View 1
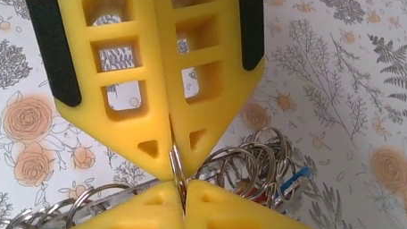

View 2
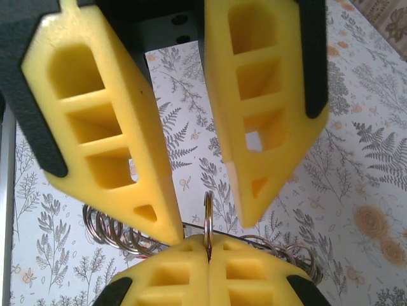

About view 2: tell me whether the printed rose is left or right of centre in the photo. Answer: right
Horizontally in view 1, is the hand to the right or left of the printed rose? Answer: right
